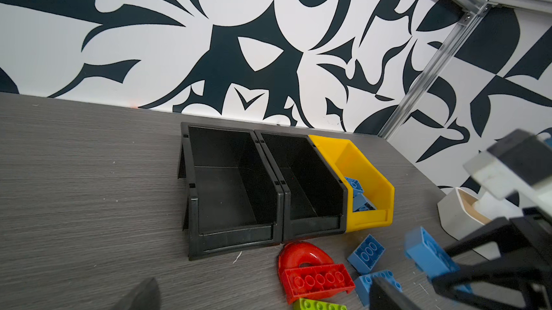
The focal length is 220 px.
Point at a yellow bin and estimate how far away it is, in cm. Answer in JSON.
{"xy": [345, 158], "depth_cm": 48.6}
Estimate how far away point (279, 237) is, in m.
0.302
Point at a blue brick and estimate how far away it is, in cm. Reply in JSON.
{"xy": [433, 261], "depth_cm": 22.2}
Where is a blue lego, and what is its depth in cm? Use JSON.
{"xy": [367, 253], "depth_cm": 33.9}
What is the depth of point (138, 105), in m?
0.488
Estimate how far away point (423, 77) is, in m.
0.727
